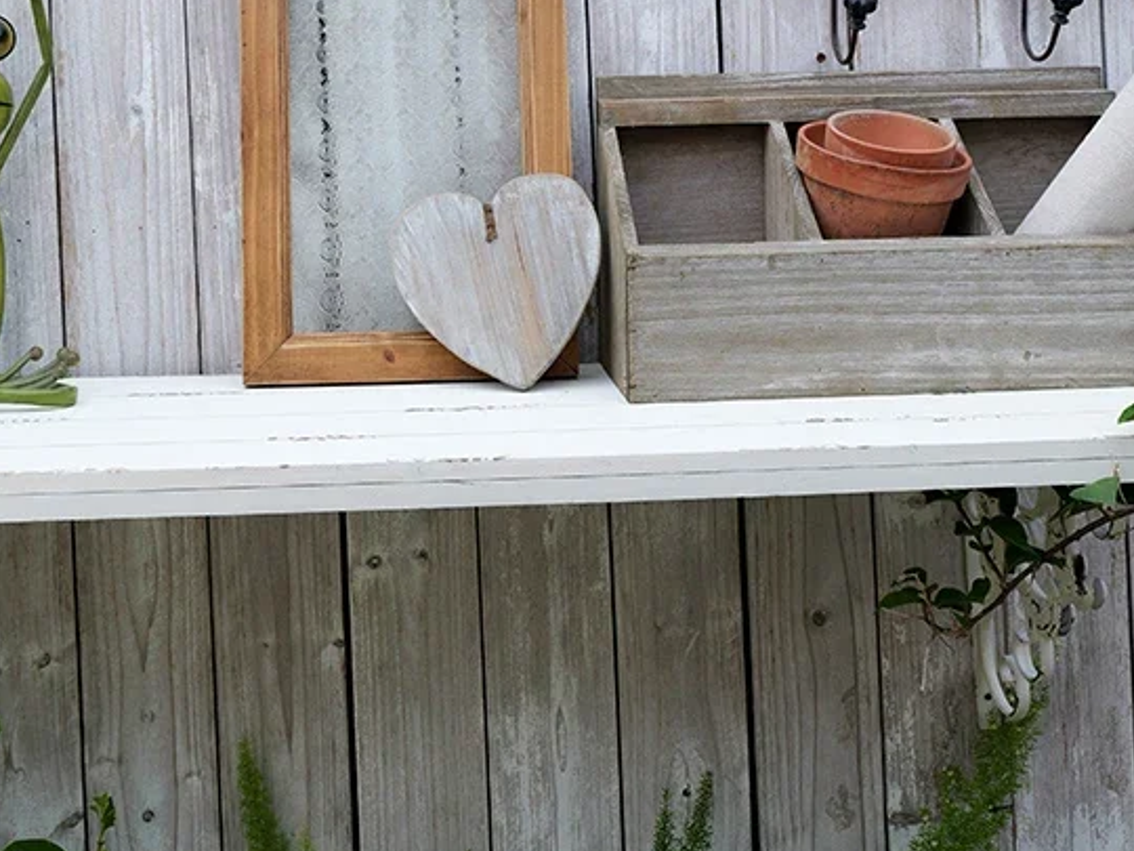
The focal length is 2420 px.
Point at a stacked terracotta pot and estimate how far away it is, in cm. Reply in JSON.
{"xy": [880, 173], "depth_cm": 148.7}
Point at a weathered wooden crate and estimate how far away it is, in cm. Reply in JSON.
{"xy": [866, 301], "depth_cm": 146.4}
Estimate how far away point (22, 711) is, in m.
1.642
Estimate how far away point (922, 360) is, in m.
1.468
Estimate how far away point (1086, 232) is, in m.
1.484
